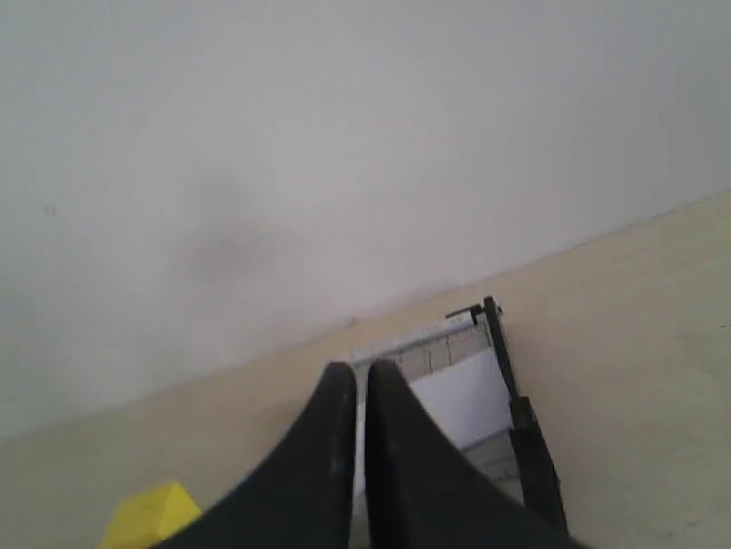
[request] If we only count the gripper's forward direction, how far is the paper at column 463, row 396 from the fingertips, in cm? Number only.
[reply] 30.7
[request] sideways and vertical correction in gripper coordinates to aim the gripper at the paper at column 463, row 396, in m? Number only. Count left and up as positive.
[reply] [-0.089, -0.213]
